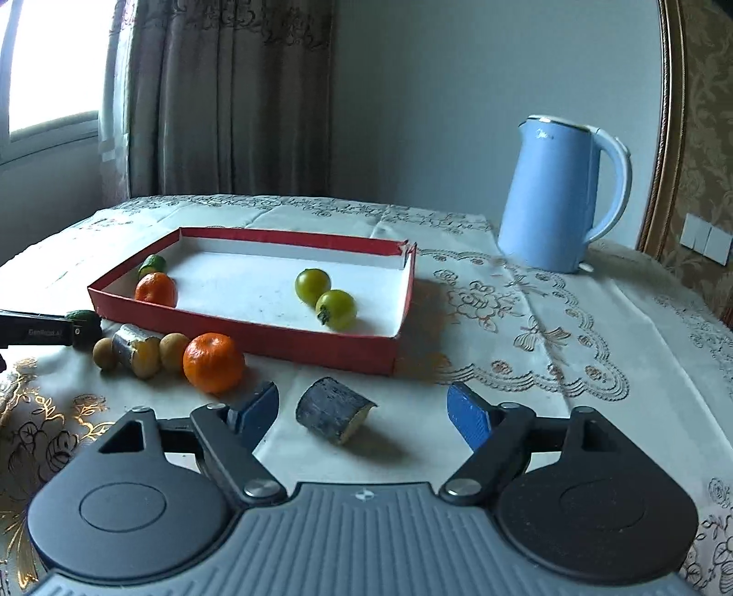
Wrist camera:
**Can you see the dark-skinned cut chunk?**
yes

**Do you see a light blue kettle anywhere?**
yes

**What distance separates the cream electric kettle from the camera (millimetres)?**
This image doesn't seem to have a cream electric kettle in it.

